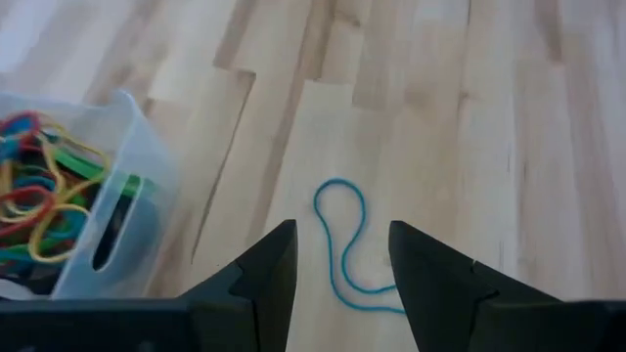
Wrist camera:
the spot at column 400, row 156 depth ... 24.7 centimeters.
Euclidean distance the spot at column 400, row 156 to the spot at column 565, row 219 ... 12.5 centimeters.
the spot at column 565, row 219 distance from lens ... 22.6 centimeters.
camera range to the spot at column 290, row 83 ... 27.6 centimeters.
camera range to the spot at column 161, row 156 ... 25.2 centimeters.
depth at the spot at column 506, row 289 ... 6.1 centimeters.
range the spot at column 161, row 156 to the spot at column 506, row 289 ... 25.2 centimeters.
